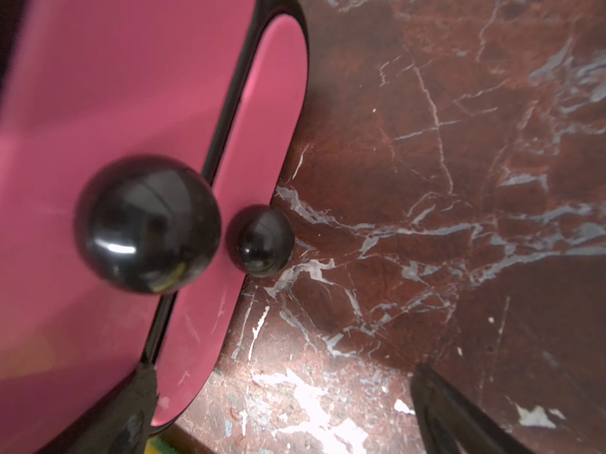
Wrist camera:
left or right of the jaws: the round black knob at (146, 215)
Left
